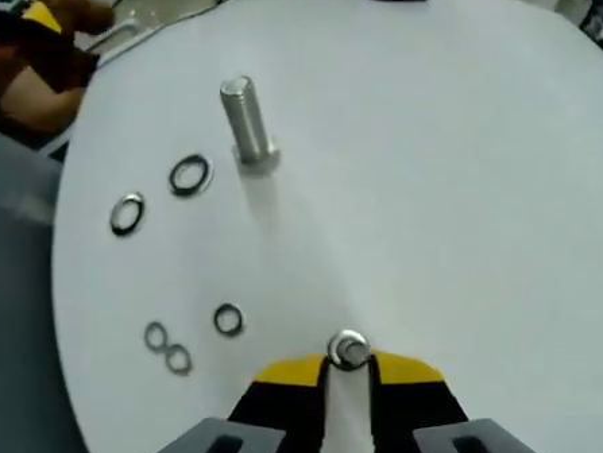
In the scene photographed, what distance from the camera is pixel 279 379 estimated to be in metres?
0.083

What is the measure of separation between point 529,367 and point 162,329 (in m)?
0.230

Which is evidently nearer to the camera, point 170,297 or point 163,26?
point 170,297

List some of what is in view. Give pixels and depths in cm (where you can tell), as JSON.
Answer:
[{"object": "large upright bolt", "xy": [244, 123], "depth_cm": 15.4}, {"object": "small silver ring", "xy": [348, 347]}]

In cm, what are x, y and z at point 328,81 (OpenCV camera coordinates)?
(2.1, -12.7, 22.8)

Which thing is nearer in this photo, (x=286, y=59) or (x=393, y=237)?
(x=393, y=237)

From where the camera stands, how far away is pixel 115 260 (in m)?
0.174

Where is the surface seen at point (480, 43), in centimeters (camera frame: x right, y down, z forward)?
(22.4, -24.4, 26.2)

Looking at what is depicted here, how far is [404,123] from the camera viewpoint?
202mm

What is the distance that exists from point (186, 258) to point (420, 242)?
0.475 ft

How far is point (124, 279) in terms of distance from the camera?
16.8 cm

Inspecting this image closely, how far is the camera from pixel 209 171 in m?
0.196

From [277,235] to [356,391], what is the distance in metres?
0.101

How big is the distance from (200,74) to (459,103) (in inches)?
9.92

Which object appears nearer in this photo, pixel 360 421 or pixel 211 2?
pixel 360 421

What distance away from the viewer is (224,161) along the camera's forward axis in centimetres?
19.8

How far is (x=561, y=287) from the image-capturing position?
0.449 feet

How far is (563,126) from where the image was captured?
0.199 m
